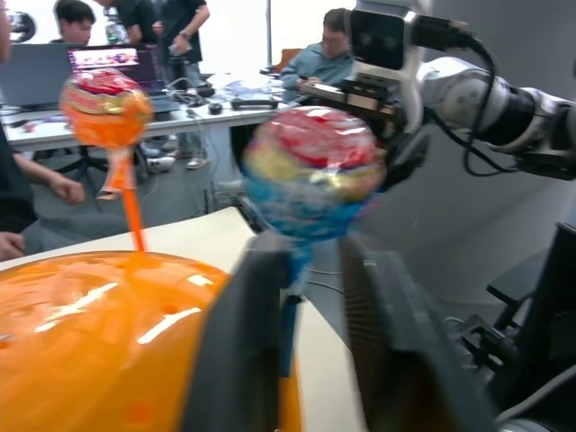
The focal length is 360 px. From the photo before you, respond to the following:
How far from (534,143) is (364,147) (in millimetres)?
329

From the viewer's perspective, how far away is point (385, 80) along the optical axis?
0.251 m

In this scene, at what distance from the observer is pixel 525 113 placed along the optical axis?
12.74 inches

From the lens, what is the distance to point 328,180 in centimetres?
8.8

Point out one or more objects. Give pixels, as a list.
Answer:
- blue stick [288,310]

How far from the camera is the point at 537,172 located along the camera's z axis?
0.362 meters

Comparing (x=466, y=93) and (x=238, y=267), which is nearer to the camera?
(x=238, y=267)

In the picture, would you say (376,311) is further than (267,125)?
No

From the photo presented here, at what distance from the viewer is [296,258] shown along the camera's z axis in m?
0.089

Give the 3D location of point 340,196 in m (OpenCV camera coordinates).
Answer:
(0.013, -0.005, 0.087)

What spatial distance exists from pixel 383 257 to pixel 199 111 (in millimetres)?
1246

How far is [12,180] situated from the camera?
0.871m

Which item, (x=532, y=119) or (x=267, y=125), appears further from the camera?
(x=532, y=119)

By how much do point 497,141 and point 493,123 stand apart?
29mm

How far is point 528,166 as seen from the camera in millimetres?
363

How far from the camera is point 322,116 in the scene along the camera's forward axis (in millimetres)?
100

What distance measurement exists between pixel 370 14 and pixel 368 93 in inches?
1.99

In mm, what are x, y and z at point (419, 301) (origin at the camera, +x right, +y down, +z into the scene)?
(25, 16, 66)
